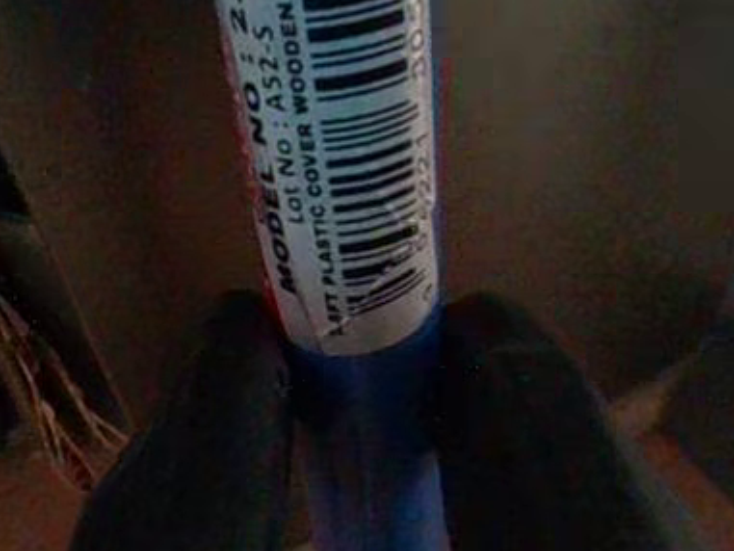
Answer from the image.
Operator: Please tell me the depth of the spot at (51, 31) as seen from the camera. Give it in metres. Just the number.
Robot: 0.309
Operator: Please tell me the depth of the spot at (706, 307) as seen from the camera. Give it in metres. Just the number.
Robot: 0.813
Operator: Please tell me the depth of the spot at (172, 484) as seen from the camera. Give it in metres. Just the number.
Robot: 0.063
